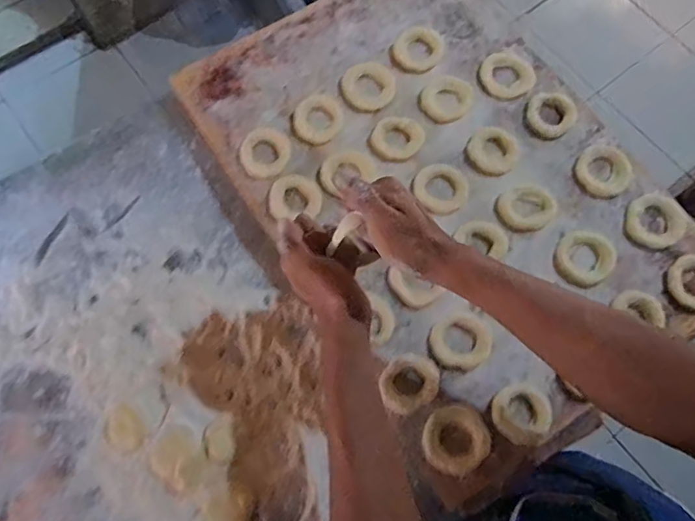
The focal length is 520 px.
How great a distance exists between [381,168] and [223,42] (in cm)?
151.1

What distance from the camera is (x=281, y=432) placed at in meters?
0.562

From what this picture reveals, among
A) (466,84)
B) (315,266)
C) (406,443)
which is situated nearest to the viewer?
(315,266)

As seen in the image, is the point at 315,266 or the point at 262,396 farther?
the point at 262,396

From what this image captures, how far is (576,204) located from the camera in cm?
60.7

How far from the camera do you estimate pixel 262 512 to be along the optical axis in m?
0.537

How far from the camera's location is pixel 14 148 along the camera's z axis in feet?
5.498

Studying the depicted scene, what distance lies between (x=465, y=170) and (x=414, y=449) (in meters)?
0.320

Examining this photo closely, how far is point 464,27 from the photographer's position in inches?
26.85

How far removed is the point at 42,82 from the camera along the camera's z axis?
173.7 centimetres

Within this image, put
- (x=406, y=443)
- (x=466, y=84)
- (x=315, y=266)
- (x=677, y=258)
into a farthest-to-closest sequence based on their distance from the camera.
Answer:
1. (x=466, y=84)
2. (x=677, y=258)
3. (x=406, y=443)
4. (x=315, y=266)

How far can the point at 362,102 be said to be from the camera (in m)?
0.653

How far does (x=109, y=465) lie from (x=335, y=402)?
10.86 inches

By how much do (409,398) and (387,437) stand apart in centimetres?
9.5

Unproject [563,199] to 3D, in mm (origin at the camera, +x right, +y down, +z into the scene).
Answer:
(253, -71, 607)

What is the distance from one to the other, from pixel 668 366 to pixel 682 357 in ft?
0.039

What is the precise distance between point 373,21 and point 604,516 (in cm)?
61.6

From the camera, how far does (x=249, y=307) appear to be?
0.603 meters

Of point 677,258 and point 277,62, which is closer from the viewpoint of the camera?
point 677,258

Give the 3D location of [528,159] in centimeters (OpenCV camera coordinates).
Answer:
(21.6, -12.1, 61.8)

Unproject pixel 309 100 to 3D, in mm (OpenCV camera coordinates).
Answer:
(-47, -200, 655)

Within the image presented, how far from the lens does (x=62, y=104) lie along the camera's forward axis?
1.708 meters
